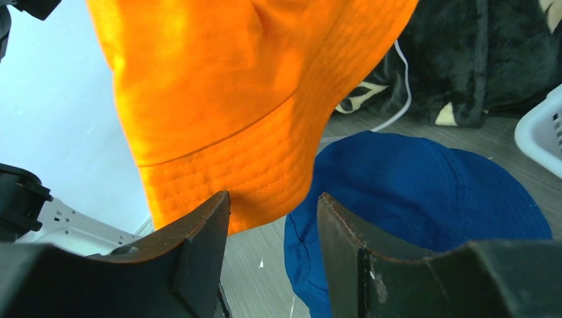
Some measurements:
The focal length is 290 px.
Judged by distance to the camera, the blue hat @ <428, 190> versus the orange hat @ <236, 69> is farther.
The vertical direction in the picture that takes the orange hat @ <236, 69> to the blue hat @ <428, 190> is down.
With respect to the blue hat @ <428, 190>, the orange hat @ <236, 69> is positioned to the left in the frame.
